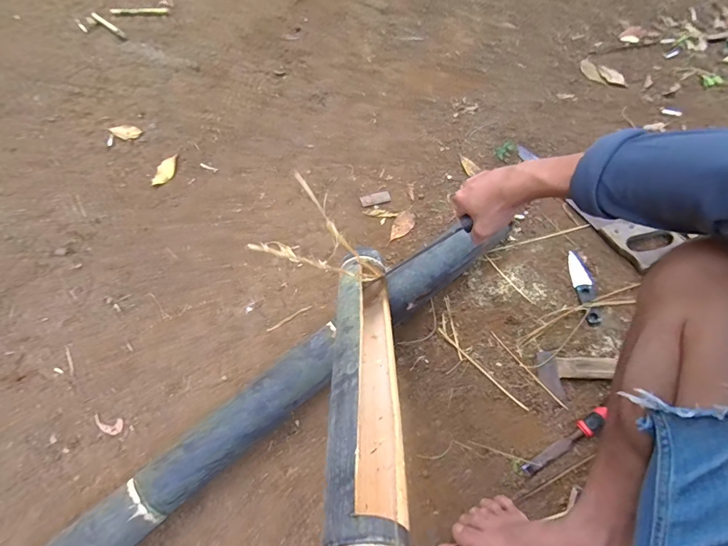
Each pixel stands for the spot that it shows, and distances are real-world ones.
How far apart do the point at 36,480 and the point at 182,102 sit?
876 mm

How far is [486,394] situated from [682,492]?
1.148 ft

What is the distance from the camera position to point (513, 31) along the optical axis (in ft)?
3.771

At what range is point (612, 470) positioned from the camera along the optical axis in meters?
0.471

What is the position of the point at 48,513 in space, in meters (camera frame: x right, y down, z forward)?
(-0.514, 0.392, 0.661)

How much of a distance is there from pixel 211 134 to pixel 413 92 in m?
0.524

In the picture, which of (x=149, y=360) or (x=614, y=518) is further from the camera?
(x=149, y=360)

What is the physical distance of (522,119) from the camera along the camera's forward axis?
0.992 meters

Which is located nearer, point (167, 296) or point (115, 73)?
point (167, 296)

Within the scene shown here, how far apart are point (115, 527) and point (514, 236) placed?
2.754ft

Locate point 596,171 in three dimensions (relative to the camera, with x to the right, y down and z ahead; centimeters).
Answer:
(22.2, -9.7, 38.6)

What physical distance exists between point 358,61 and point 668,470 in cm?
110.5

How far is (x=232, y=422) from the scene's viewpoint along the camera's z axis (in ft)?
2.087

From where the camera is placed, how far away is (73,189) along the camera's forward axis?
37.04 inches

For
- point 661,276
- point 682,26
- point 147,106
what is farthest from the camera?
point 682,26

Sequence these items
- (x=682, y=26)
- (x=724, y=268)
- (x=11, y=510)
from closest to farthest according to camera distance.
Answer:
(x=724, y=268)
(x=11, y=510)
(x=682, y=26)

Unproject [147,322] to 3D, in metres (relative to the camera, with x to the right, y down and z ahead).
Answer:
(-0.424, 0.097, 0.793)

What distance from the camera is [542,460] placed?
653 millimetres

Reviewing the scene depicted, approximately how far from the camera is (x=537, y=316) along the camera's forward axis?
763mm

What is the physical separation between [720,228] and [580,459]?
1.575ft

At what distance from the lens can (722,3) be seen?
1.224 metres

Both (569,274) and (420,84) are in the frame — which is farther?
(420,84)

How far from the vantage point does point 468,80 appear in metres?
1.073
